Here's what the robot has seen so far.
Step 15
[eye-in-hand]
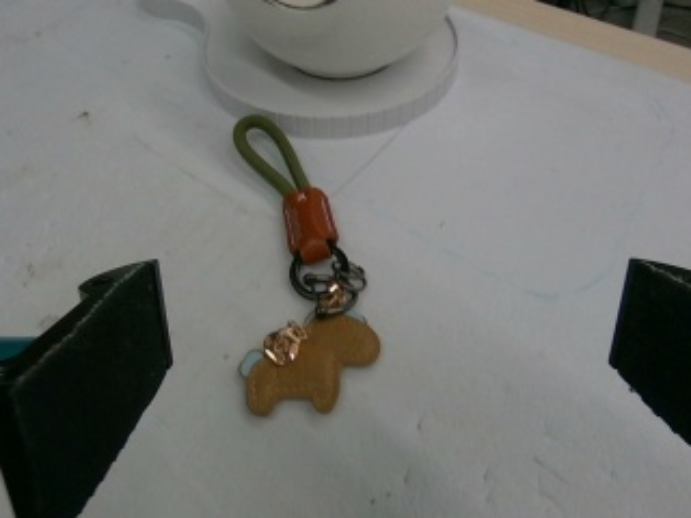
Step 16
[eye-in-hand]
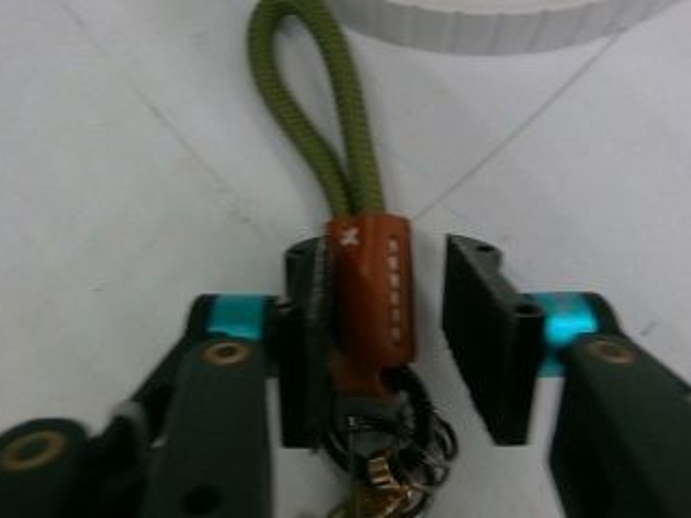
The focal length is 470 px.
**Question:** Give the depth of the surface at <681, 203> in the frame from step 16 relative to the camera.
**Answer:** 11.2 cm

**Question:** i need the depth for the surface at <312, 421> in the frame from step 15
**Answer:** 17.8 cm

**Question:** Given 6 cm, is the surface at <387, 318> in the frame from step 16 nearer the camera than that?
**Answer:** nope

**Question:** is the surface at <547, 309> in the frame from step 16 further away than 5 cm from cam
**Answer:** yep

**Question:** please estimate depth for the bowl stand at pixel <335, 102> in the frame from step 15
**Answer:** 26.6 cm

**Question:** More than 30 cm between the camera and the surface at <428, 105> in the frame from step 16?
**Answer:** nope

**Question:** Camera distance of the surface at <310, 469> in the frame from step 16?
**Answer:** 10.7 cm

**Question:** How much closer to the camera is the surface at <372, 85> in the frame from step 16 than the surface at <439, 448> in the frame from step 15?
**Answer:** 4.8 cm

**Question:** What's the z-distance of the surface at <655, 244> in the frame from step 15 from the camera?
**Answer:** 22.4 cm

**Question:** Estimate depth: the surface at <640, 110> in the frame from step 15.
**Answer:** 28.1 cm

